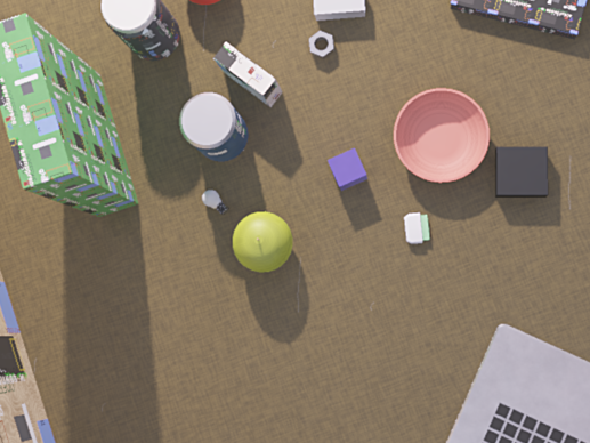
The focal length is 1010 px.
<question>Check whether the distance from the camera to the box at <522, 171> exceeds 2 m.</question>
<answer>no</answer>
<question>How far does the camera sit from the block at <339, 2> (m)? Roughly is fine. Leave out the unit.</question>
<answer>1.4</answer>
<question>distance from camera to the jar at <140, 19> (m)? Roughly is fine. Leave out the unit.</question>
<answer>1.3</answer>
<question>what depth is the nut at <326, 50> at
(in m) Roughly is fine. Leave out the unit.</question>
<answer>1.4</answer>
